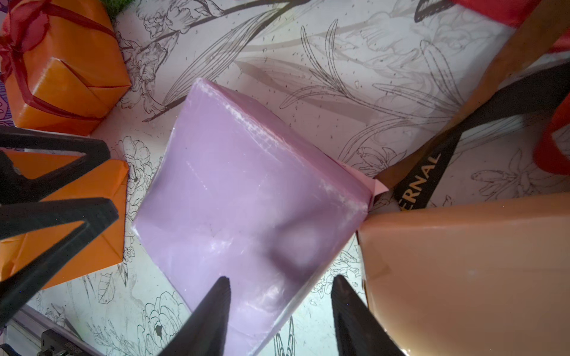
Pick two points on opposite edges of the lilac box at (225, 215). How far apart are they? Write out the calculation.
Actual size ≈ 12.9 cm
Edge pixels: (160, 165), (314, 284)
Size in the image = √((314 − 160)² + (284 − 165)²) = 195 px
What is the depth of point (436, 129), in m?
0.146
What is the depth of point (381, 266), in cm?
10.1
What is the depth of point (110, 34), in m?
0.283
